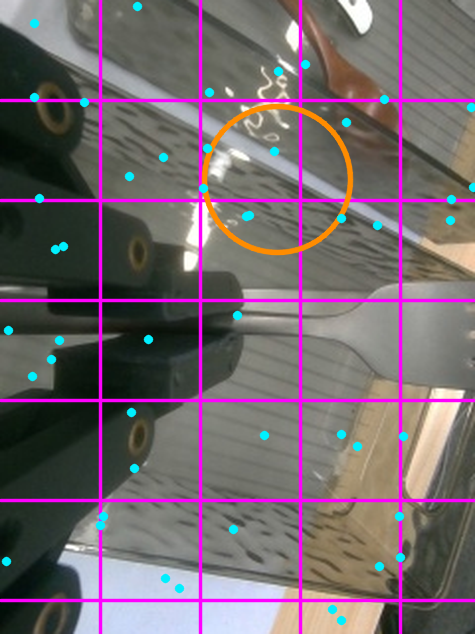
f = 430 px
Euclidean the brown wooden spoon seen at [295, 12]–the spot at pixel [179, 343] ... 21.5 centimetres
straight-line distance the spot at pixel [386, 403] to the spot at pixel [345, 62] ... 20.3 centimetres
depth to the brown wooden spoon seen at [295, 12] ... 21.6 centimetres
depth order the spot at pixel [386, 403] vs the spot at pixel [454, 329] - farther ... The spot at pixel [386, 403]
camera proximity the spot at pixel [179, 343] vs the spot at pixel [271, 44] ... The spot at pixel [179, 343]
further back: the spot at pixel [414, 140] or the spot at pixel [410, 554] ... The spot at pixel [414, 140]
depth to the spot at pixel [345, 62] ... 22.8 centimetres
